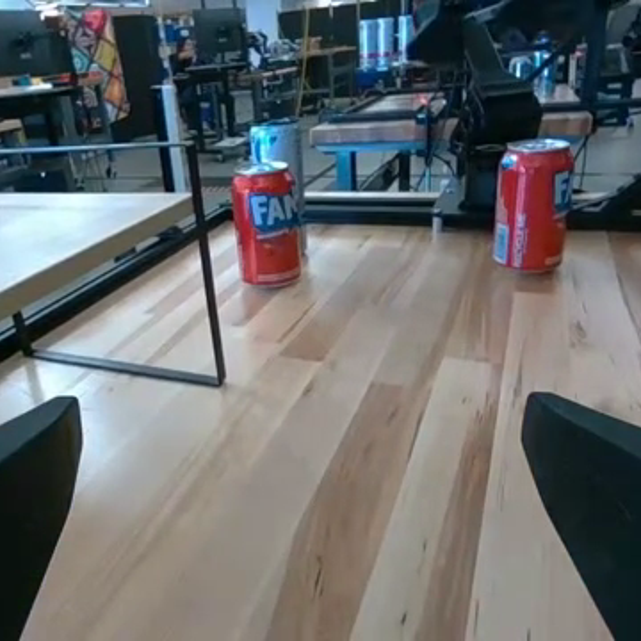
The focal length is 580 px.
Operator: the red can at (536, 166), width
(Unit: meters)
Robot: 0.064 meters
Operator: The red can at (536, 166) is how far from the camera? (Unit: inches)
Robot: 20.9 inches
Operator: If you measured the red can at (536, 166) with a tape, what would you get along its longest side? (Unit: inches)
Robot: 4.9 inches
